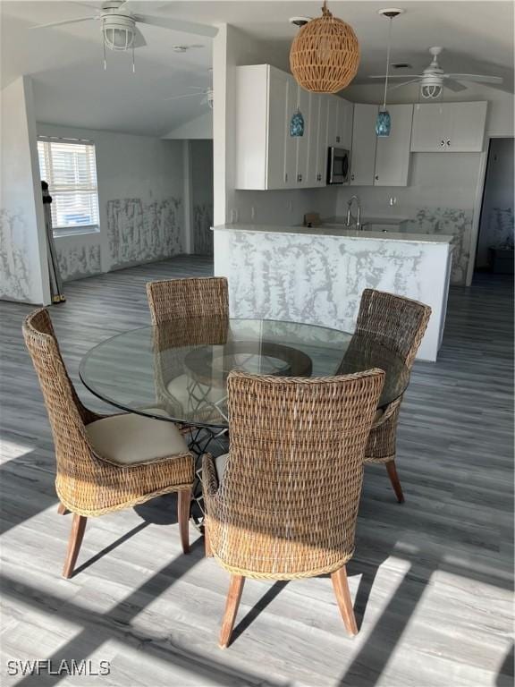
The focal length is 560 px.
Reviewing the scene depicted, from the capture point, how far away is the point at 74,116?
7156mm

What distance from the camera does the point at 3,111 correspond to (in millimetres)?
5734

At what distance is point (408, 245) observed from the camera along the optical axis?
4449 millimetres

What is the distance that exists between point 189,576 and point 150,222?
7991mm

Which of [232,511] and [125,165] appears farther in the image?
[125,165]

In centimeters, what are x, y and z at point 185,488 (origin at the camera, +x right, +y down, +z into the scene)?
(-28, 56, 215)

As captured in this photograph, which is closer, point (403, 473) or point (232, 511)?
point (232, 511)

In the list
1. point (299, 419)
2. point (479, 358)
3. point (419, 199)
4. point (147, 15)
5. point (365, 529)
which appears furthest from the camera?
point (419, 199)

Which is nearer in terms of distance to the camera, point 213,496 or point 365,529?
point 213,496

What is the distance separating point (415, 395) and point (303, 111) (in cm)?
321

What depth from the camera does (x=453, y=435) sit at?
3350 mm

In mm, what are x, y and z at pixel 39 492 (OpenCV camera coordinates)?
(-1043, 713, 2660)

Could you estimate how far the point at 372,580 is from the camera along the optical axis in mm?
2143

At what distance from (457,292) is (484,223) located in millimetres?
2515

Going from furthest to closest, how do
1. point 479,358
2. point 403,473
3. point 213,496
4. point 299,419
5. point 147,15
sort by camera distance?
point 479,358 → point 147,15 → point 403,473 → point 213,496 → point 299,419

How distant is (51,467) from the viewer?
288 centimetres

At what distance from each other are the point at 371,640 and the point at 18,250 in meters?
5.68

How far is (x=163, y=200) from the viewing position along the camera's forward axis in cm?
966

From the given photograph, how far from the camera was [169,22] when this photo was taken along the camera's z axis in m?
3.51

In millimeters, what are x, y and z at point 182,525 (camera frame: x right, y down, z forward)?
(-299, 729, 2225)

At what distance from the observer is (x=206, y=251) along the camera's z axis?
1062cm

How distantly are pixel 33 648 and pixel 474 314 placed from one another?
222 inches

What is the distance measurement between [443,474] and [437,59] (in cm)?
445
